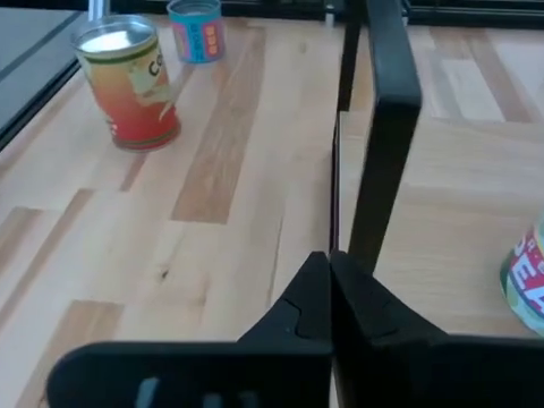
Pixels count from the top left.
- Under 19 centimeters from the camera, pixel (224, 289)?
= no
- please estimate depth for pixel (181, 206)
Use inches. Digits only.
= 12.1
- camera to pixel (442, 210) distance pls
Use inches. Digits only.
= 9.4
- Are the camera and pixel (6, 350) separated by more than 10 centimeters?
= yes
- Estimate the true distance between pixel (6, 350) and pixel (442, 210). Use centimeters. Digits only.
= 28.7
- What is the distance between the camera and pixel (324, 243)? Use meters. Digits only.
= 0.277
